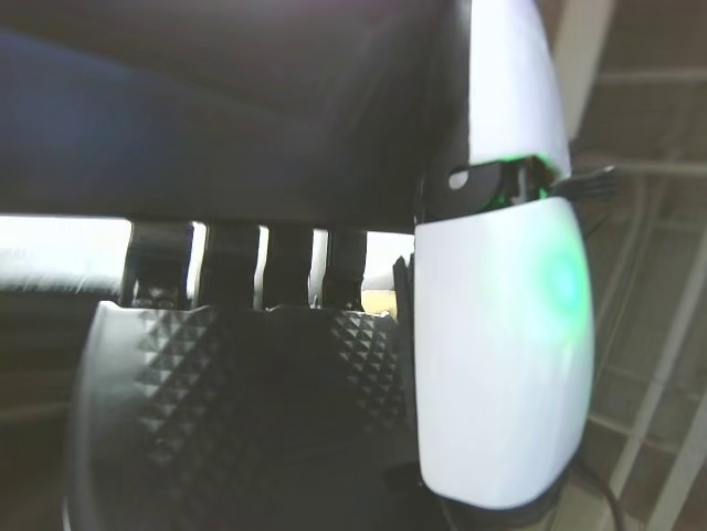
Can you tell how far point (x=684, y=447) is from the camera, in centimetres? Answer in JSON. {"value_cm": 155.9}
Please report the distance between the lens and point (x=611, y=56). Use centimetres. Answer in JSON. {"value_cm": 138.1}
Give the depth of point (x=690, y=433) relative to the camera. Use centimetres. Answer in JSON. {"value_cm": 154.1}
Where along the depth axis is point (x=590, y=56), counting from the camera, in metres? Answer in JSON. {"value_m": 1.361}
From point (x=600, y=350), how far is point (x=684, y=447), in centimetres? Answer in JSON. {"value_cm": 52.0}
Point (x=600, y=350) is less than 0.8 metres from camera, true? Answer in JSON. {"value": false}
